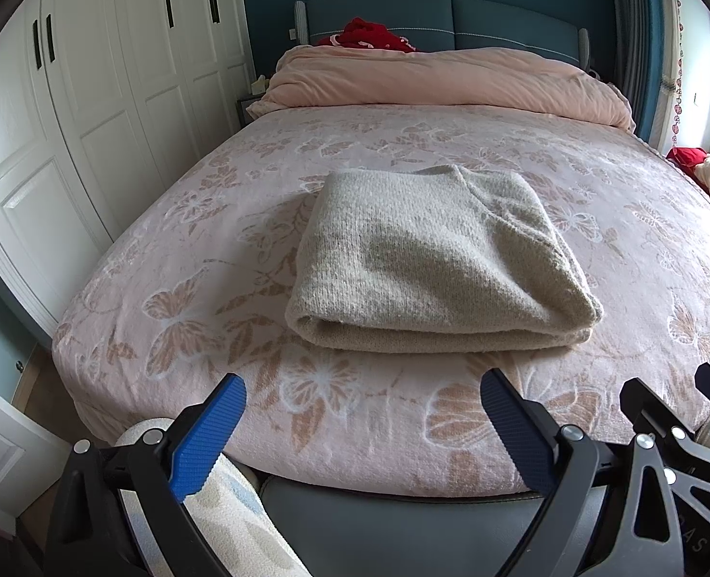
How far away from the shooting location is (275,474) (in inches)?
7.81

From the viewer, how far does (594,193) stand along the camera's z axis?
1.325ft

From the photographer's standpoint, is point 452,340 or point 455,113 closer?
point 452,340

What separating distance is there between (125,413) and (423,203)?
1.160 feet

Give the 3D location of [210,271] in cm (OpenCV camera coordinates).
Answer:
(-16.6, -1.9, 31.1)

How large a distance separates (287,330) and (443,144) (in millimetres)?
513

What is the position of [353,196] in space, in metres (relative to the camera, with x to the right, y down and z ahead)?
(-0.002, -0.082, 0.255)

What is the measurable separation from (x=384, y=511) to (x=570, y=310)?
7.88 inches

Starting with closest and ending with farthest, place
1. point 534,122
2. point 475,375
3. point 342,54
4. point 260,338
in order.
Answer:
point 475,375 < point 260,338 < point 534,122 < point 342,54

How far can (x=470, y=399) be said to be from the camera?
0.196 m

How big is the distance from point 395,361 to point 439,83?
3.259ft

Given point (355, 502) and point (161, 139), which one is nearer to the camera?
point (355, 502)

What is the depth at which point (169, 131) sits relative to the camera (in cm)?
105.6

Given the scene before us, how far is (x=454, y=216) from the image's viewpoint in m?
0.242

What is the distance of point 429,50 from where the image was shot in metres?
1.296

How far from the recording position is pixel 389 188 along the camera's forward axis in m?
0.274

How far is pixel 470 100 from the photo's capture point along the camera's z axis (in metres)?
0.842

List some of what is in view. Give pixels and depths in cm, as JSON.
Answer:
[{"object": "beige knitted sweater", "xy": [434, 258], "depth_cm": 20.6}, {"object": "pink duvet", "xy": [449, 80], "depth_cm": 80.5}, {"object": "pink butterfly-patterned bed cover", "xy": [218, 243], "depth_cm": 34.9}]
